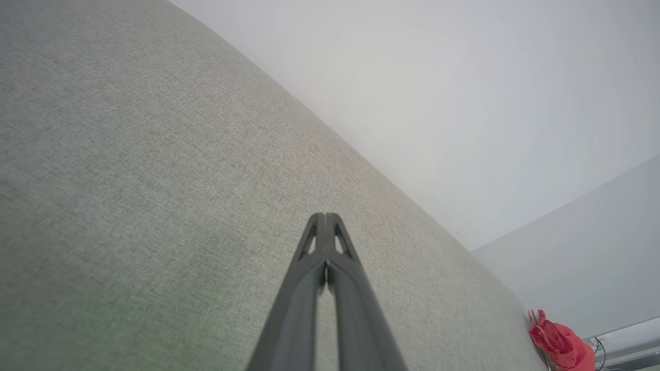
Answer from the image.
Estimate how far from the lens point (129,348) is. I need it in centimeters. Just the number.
11.2
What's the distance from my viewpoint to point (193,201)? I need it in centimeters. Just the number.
16.7
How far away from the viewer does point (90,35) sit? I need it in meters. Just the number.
0.198
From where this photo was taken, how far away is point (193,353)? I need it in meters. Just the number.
0.125
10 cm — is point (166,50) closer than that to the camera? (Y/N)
N.
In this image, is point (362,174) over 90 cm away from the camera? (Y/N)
N.
